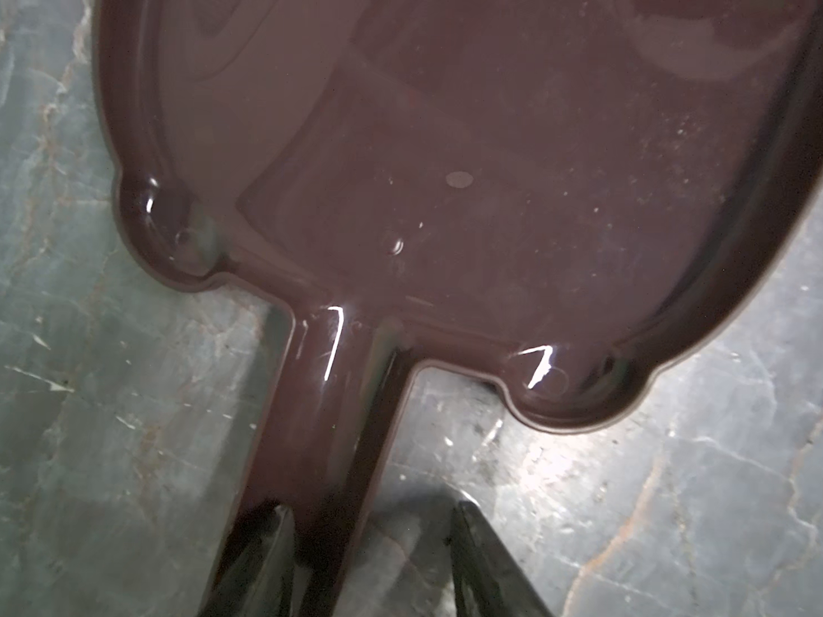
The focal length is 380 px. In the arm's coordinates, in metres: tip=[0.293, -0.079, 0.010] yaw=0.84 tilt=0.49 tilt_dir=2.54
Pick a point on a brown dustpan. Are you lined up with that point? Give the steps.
Brown dustpan: pixel (510, 190)
Spot straight below the gripper: (370, 530)
Error right in the picture ~ 0.035 m
Error up in the picture ~ 0.080 m
Picture right, in the arm's axes = (cos(yaw), sin(yaw)) = (cos(0.84), sin(0.84)) = (0.667, 0.745)
Picture up, in the arm's axes = (-sin(yaw), cos(yaw)) = (-0.745, 0.667)
Move = error right * picture right + error up * picture up = 0.035 * (0.667, 0.745) + 0.080 * (-0.745, 0.667) = (-0.036, 0.079) m
Target = tip + move = (0.293, -0.079) + (-0.036, 0.079) = (0.257, 0.000) m
Distance to move = sqrt((-0.036)**2 + 0.079**2) = 0.087 m
Lined up (within 0.02 m)? 0.087 >= 0.02, so no
